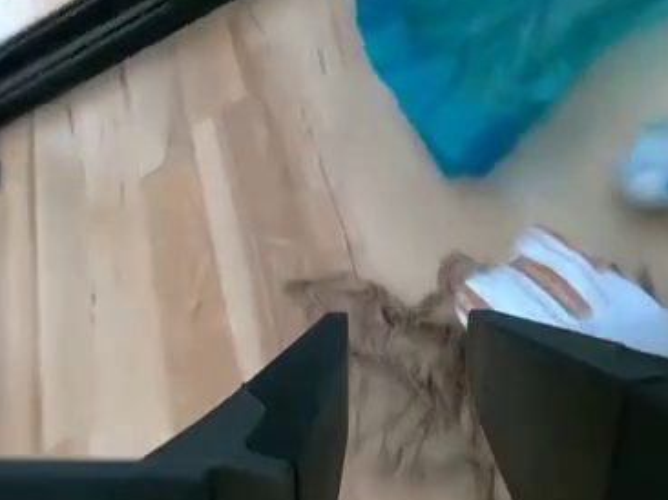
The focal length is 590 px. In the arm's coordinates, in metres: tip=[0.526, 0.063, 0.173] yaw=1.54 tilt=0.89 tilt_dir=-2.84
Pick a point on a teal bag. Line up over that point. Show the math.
Teal bag: pixel (568, 10)
Where the gripper would land: (524, 442)
Error right in the picture: about 0.049 m
Error up in the picture: about 0.173 m
Picture right, in the arm's axes = (cos(yaw), sin(yaw)) = (cos(1.54), sin(1.54)) = (0.031, 1.000)
Picture up, in the arm's axes = (-sin(yaw), cos(yaw)) = (-1.000, 0.031)
Move = error right * picture right + error up * picture up = 0.049 * (0.031, 1.000) + 0.173 * (-1.000, 0.031) = (-0.171, 0.054) m
Target = tip + move = (0.526, 0.063) + (-0.171, 0.054) = (0.355, 0.117) m
Distance to move = sqrt((-0.171)^2 + 0.054^2) = 0.179 m
Lined up to begin with (within 0.02 m)? 0.179 >= 0.02, so no
